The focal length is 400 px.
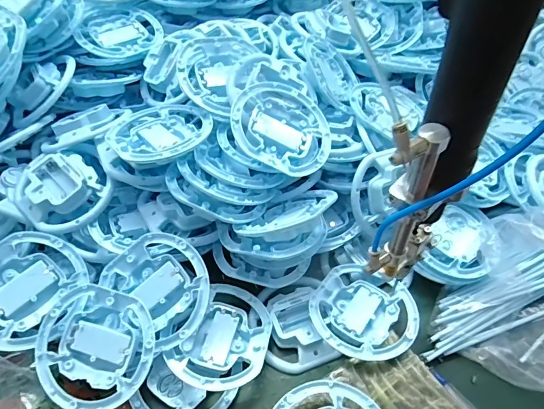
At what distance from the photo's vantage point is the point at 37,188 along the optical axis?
40.1cm

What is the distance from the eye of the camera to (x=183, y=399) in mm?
358

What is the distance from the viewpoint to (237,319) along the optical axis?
1.312 feet

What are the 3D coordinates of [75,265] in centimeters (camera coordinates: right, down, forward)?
(-19.5, 6.0, 39.2)

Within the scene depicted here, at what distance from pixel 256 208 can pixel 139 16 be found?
12.66 inches

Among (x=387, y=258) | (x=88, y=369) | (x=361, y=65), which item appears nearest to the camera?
(x=387, y=258)

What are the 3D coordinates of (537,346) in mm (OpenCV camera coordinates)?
(261, 139, 388)

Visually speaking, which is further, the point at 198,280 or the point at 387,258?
the point at 198,280

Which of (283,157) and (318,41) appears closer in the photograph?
(283,157)

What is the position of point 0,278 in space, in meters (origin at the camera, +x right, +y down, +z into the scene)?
(-0.254, 0.069, 0.370)

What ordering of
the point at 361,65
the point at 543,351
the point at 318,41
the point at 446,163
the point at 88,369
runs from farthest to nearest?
the point at 361,65
the point at 318,41
the point at 543,351
the point at 88,369
the point at 446,163

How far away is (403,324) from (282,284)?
12.6 cm

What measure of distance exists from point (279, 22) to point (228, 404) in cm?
49.0

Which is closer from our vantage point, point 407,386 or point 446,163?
point 446,163

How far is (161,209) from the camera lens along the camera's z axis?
0.415 metres

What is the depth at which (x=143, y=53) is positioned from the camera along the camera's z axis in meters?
0.496

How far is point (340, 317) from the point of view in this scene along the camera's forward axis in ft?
1.312

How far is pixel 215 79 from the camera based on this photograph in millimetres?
451

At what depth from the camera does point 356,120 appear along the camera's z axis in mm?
455

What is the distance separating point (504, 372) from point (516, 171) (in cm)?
24.8

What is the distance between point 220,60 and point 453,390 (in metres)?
0.414

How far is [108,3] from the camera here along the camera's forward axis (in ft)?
1.703

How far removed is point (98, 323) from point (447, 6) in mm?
358
